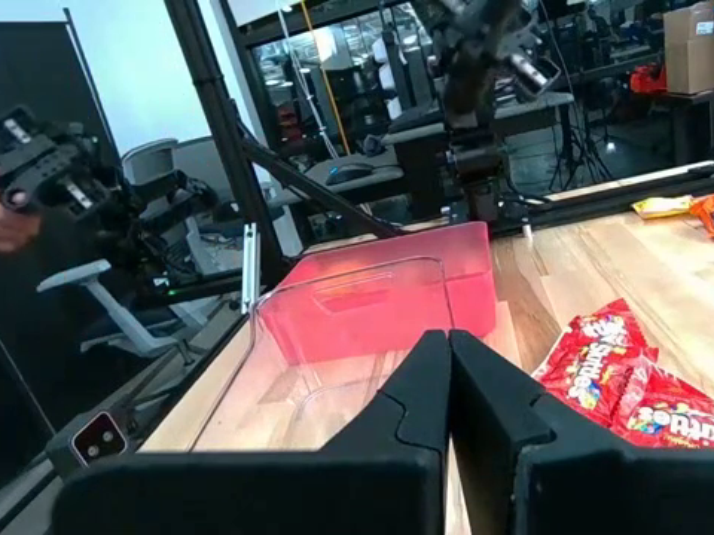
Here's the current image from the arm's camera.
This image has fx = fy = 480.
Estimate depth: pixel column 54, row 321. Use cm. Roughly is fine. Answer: 228 centimetres
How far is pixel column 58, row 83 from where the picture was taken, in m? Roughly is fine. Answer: 2.36 metres
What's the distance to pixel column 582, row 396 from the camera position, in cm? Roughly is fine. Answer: 31 centimetres
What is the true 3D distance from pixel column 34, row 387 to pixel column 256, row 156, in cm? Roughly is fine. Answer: 199 centimetres
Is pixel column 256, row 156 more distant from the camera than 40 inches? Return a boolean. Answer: false
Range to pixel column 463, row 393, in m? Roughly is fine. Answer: 0.08 metres
